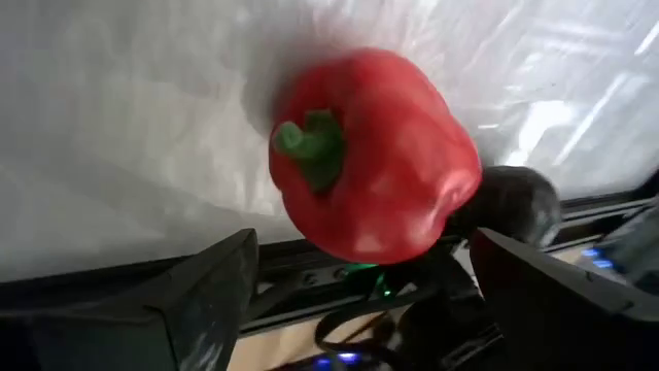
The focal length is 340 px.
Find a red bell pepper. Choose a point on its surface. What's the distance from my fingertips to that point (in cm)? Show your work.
Where the fingertips would meet: at (367, 246), depth ~ 10.9 cm
Red bell pepper: at (372, 155), depth ~ 11.8 cm
Ahead = object depth - fingertip depth = 11.8 - 10.9 = 0.9 cm
Right of the fingertips ~ 0.3 cm
Down from the fingertips ~ -3.0 cm
Total distance = sqrt(ahead**2 + right**2 + down**2) = sqrt(0.9**2 + 0.3**2 + (-3.0)**2) = 3.1 cm
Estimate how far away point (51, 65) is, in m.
0.114
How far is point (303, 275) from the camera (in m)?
0.219
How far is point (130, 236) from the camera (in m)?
0.170
